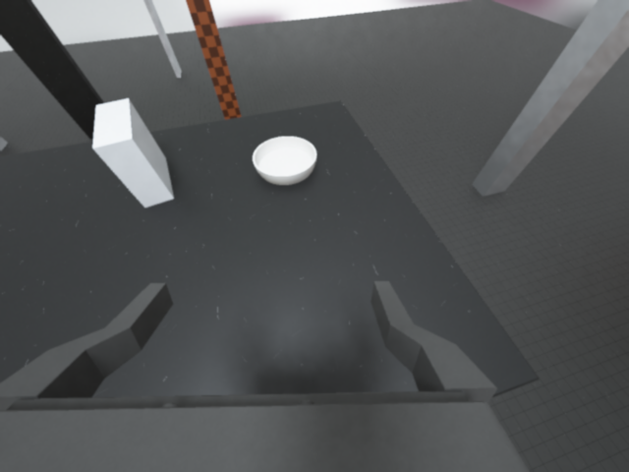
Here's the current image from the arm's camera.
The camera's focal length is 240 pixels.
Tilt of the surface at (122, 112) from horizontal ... 0 degrees
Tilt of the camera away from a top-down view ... 35 degrees
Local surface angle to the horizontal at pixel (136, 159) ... 90 degrees
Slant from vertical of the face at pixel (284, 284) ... 90 degrees
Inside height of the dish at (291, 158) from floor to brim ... 1.9 centimetres
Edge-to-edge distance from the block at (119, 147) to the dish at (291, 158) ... 13.5 centimetres
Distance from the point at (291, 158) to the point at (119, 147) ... 23.9 centimetres
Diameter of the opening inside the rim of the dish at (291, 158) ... 10.1 centimetres
